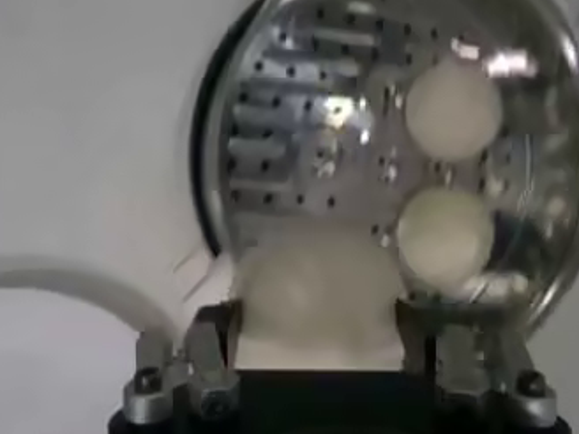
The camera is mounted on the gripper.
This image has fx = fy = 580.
Question: Work out how far the point at (221,143) is from the camera's viewpoint. I need it in cm.
Answer: 37.8

Question: Work out how far the point at (53,152) is from the camera's viewpoint. I need it in cm.
Answer: 49.6

Question: Work out how far the point at (281,410) is from the camera's viewpoint. I need it in cm.
Answer: 15.3

Question: Work out how far the point at (186,71) is from the camera's viewpoint. I need it in cm.
Answer: 52.8

Question: Work out how far the point at (13,408) is from the camera's viewpoint. I need it in cm.
Answer: 49.8

Question: Work out how far the point at (466,411) is from the camera's viewpoint. I need it in cm.
Answer: 15.0

